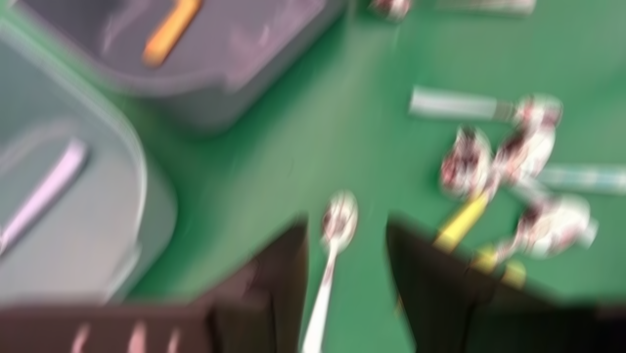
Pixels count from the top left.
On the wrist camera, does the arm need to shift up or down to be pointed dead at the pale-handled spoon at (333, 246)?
Down
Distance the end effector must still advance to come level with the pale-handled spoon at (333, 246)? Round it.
~6 inches
